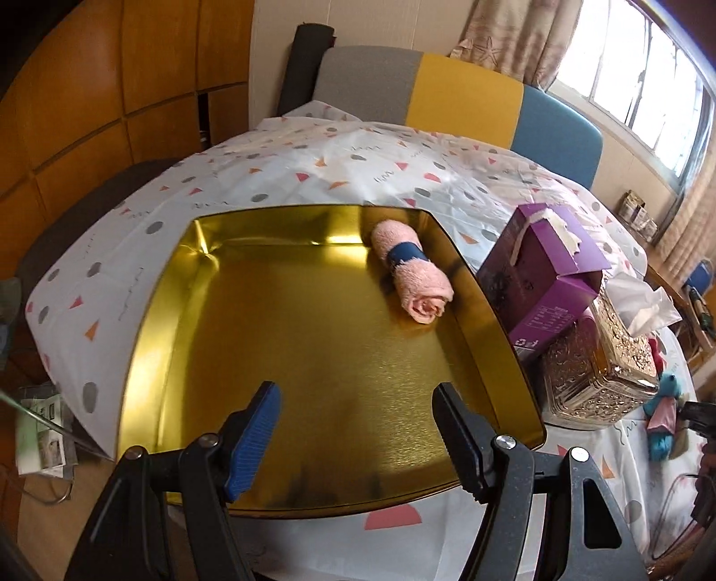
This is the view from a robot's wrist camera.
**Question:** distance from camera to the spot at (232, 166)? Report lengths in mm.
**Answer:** around 460 mm

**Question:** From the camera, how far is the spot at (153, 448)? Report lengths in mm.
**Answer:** around 144 mm

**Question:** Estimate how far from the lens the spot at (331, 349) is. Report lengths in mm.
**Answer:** around 232 mm

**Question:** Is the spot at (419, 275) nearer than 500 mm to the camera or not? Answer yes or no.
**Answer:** yes

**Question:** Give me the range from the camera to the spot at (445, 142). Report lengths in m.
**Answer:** around 0.763 m

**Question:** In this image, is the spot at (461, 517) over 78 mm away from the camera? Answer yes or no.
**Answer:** yes

